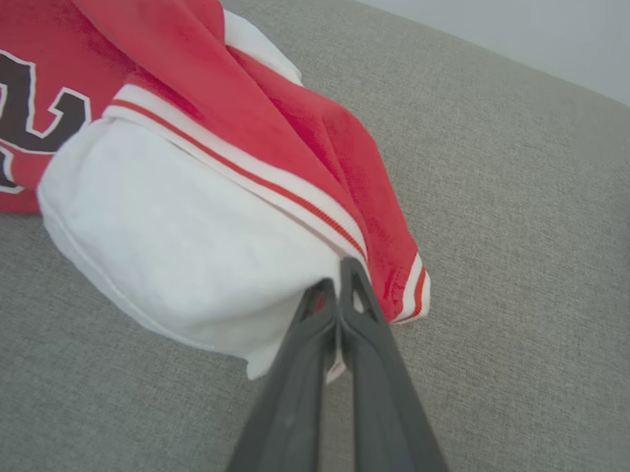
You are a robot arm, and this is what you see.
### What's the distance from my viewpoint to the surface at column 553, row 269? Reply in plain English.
7.5in.

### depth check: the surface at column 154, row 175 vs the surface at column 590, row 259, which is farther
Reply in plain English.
The more distant is the surface at column 590, row 259.

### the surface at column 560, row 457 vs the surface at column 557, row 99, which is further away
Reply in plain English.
The farther one is the surface at column 557, row 99.

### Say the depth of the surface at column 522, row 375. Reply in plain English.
6.2in, roughly.

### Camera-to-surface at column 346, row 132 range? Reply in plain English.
About 6.6in from the camera.

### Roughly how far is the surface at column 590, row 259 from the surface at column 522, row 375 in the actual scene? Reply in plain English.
About 3.8in, straight-line.

